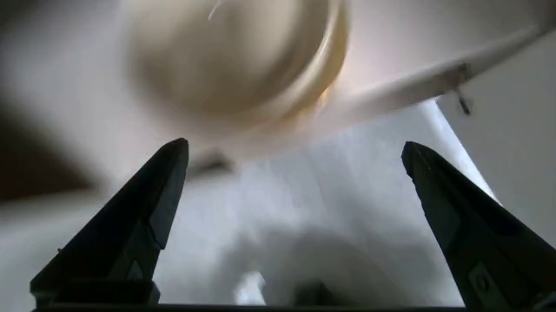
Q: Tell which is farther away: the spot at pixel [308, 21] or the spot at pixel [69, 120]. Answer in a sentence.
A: Of the spot at pixel [308, 21] and the spot at pixel [69, 120], the more distant from the viewpoint is the spot at pixel [69, 120].
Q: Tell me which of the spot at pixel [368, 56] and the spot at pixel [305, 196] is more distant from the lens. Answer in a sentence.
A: Ranking the spot at pixel [368, 56] and the spot at pixel [305, 196] by depth, the farther comes out as the spot at pixel [305, 196].
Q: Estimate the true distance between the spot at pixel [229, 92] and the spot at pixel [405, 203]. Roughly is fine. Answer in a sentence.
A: The vector from the spot at pixel [229, 92] to the spot at pixel [405, 203] has a length of 0.49 m.
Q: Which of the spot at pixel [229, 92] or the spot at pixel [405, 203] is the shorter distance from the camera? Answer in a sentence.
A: Checking the spot at pixel [229, 92] against the spot at pixel [405, 203], the one with less depth is the spot at pixel [229, 92].
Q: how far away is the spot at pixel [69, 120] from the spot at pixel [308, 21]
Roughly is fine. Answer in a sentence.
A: As the crow flies, the spot at pixel [308, 21] to the spot at pixel [69, 120] is 0.29 m.
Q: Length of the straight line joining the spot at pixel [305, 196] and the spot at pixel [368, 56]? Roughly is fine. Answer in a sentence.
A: The distance separating the spot at pixel [305, 196] and the spot at pixel [368, 56] is roughly 0.48 m.
